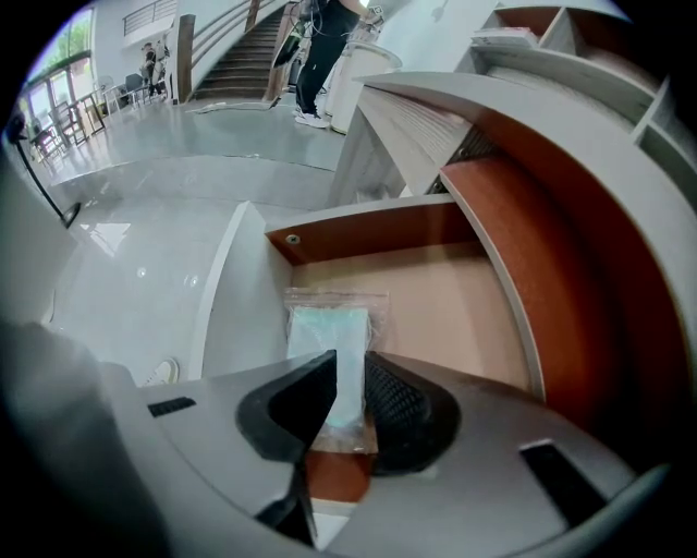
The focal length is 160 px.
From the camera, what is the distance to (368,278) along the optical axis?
0.149 m

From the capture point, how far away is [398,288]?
0.461 ft

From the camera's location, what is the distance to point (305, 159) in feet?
2.490

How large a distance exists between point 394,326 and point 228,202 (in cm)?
111.7

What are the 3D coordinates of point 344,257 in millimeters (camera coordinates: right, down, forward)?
(-8, -15, 161)

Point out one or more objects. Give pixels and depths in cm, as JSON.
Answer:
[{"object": "drawer", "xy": [370, 233], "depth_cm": 13.6}]

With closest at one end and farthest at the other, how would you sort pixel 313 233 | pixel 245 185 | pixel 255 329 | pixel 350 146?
pixel 255 329, pixel 313 233, pixel 350 146, pixel 245 185

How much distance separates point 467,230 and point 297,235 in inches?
5.96

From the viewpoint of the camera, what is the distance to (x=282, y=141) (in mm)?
814

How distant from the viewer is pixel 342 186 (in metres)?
0.755

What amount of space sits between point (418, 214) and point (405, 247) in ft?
0.129

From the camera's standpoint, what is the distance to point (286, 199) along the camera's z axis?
0.880m

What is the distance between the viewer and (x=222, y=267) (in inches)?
3.49

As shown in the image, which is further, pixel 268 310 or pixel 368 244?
pixel 368 244

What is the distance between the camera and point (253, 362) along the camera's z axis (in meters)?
0.099

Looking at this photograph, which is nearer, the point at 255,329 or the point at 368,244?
the point at 255,329

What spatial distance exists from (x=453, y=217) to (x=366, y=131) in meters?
0.650

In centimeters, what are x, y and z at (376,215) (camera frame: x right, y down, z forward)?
(1.8, -4.4, 12.0)
